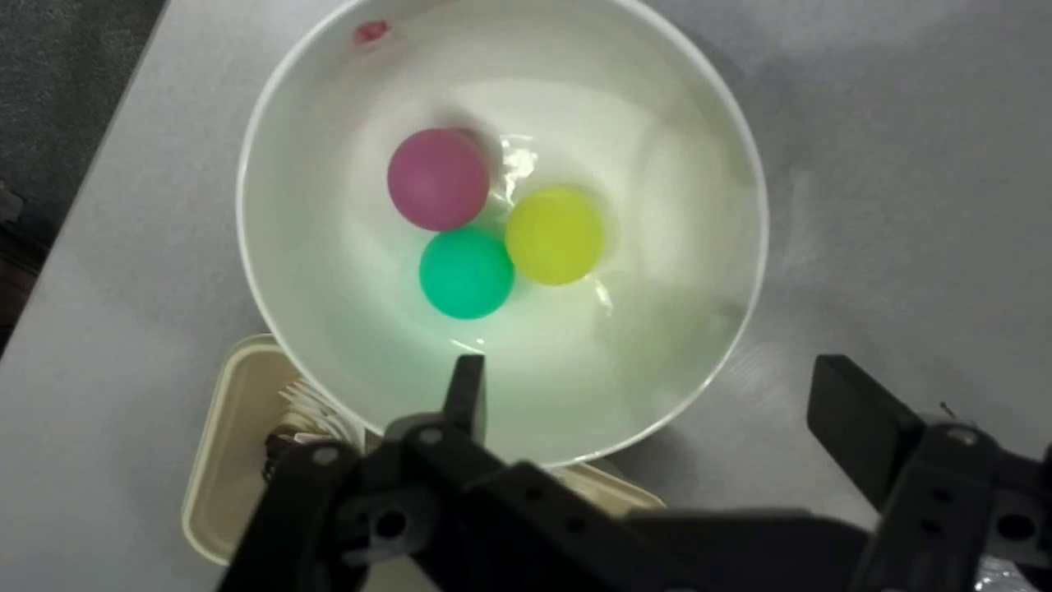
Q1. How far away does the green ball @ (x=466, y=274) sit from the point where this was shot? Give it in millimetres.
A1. 239

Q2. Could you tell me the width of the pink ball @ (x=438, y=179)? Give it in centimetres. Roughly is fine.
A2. 4

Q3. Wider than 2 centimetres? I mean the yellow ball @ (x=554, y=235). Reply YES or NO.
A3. YES

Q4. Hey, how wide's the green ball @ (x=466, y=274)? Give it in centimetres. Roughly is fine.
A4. 4

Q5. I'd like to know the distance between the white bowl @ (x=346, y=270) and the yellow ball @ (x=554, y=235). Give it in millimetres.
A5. 88

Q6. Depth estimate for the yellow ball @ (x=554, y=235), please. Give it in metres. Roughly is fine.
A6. 0.24

